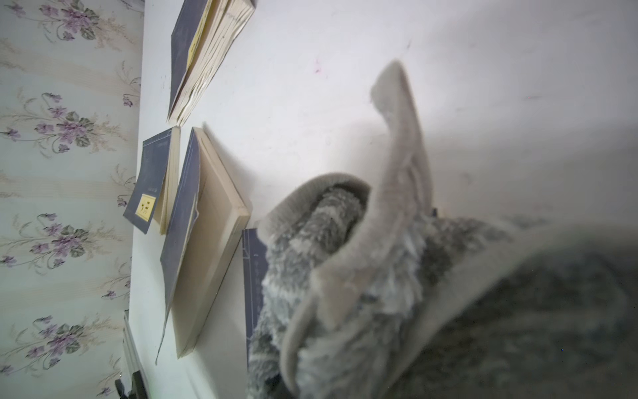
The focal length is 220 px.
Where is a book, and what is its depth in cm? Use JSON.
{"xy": [149, 205], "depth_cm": 29.9}
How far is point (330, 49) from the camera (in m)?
0.104
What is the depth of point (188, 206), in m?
0.198
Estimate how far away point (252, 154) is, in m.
0.148
